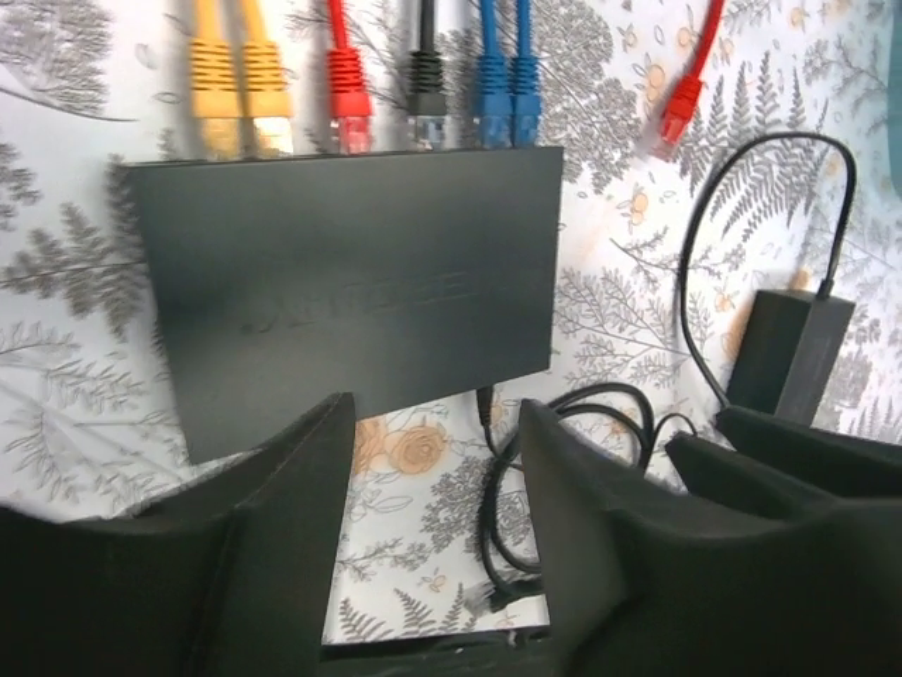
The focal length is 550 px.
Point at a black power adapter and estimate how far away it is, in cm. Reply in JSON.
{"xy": [791, 346], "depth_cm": 34.8}
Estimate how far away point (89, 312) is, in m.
0.182
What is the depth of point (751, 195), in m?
0.330
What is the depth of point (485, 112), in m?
0.210
